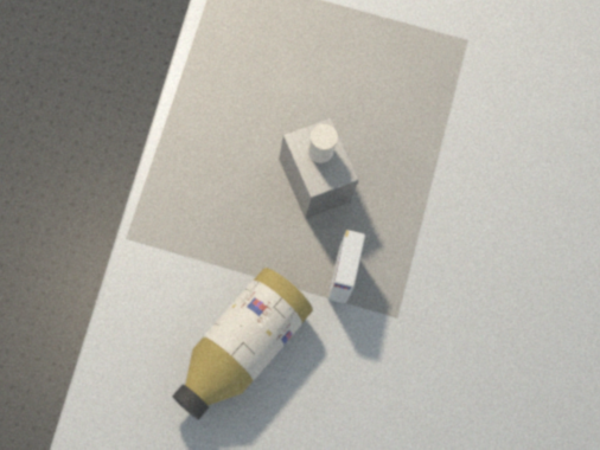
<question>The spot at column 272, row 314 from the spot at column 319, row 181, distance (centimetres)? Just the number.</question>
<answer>12.2</answer>
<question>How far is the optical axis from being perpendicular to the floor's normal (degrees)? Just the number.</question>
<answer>72</answer>
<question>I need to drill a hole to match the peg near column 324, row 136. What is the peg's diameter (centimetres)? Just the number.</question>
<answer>2.3</answer>
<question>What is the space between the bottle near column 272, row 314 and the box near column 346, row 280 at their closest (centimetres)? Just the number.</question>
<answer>2.3</answer>
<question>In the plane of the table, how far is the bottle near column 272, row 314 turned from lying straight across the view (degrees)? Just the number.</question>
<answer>50</answer>
